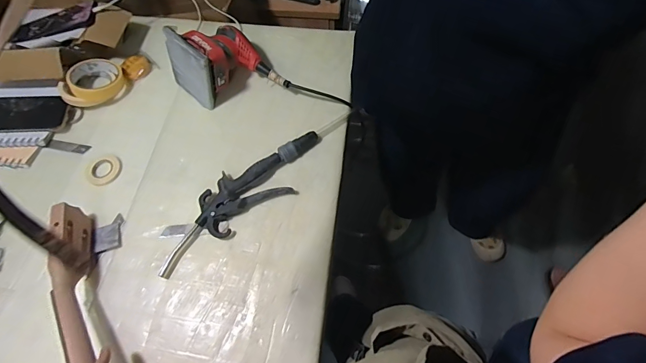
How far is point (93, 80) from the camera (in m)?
0.690
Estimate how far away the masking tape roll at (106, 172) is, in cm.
65.2
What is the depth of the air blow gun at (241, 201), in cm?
61.3
